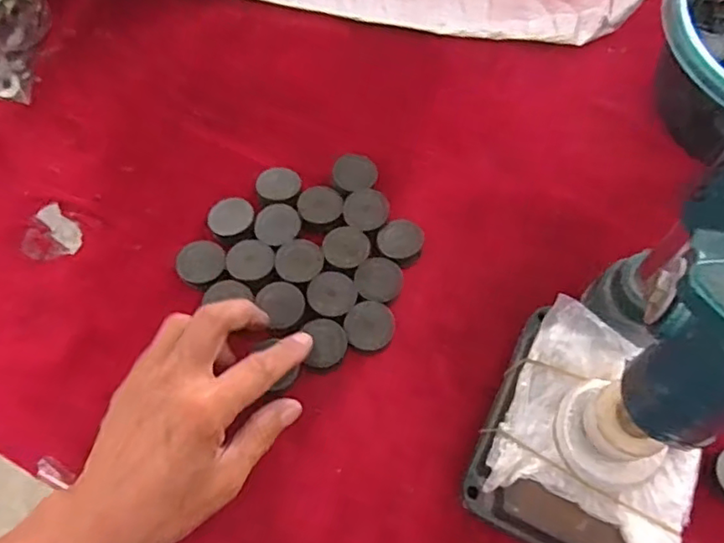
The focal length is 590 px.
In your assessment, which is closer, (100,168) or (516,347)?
(516,347)

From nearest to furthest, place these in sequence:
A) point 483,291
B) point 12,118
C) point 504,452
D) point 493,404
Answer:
point 504,452 → point 493,404 → point 483,291 → point 12,118

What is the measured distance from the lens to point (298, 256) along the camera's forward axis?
0.414m

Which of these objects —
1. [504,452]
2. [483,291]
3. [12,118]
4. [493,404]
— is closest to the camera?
[504,452]

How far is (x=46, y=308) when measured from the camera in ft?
1.327

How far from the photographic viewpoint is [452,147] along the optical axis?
1.565ft

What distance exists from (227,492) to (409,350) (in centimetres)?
14.3

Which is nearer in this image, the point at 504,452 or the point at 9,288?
the point at 504,452

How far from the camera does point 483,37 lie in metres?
0.524

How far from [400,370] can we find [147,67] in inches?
13.03

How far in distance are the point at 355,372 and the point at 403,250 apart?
94mm

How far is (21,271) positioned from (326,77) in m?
0.279

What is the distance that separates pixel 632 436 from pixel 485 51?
14.04 inches

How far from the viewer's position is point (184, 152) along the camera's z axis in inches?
17.99

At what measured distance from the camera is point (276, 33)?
0.514m

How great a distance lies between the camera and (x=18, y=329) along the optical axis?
0.395 metres

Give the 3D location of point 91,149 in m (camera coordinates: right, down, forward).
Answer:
(-0.211, -0.095, 0.464)

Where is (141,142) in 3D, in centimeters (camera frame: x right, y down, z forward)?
(-17.2, -10.1, 46.3)

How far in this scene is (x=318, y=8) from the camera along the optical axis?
52.5 centimetres

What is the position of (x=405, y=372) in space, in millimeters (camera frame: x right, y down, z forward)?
(28, 66, 387)

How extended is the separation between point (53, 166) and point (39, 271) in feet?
0.297

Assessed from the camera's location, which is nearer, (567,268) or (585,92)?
(567,268)

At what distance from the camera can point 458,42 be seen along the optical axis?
0.523 meters
